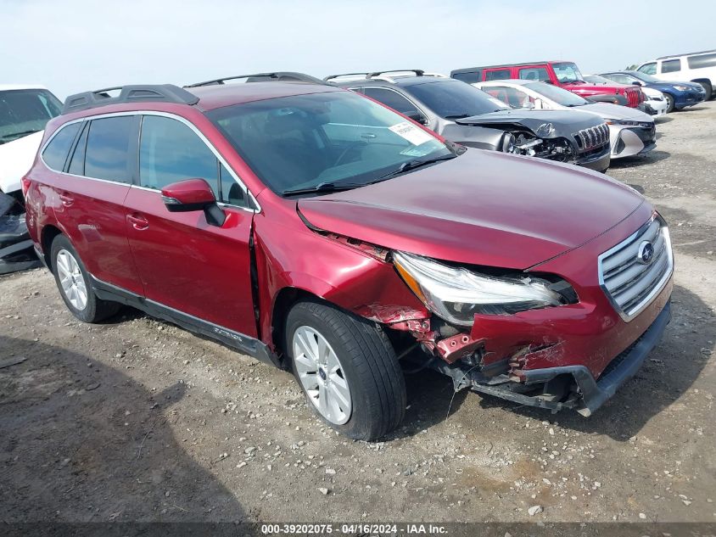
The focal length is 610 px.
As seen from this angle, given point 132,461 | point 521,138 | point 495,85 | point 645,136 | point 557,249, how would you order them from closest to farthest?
point 557,249
point 132,461
point 521,138
point 645,136
point 495,85

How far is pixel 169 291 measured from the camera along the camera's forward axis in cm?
402

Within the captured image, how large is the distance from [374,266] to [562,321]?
85 centimetres

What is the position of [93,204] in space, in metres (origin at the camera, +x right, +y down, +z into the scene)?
(-1.92, -0.47, 4.43)

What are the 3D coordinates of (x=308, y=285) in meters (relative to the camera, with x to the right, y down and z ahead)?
(-0.24, 0.08, 2.96)

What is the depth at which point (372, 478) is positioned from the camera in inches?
117

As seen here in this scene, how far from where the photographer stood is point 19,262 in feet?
24.4

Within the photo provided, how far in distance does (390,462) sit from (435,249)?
1.13m

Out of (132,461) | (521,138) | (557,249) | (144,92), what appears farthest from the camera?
(521,138)

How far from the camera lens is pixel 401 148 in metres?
3.96

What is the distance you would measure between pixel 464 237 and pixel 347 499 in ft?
4.36

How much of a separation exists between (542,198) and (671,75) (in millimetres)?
21761

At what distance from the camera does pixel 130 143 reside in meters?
4.20

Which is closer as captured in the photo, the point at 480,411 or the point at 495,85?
the point at 480,411

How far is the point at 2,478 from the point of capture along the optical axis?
3380mm

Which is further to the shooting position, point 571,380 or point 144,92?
point 144,92

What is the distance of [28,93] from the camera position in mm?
9371

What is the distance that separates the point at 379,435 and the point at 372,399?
0.27 metres

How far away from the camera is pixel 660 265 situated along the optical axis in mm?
3147

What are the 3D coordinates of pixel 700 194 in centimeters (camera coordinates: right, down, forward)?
(424, -91, 757)

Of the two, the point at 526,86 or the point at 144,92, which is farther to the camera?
the point at 526,86

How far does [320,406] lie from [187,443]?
0.80m

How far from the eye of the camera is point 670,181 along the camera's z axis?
8583 millimetres
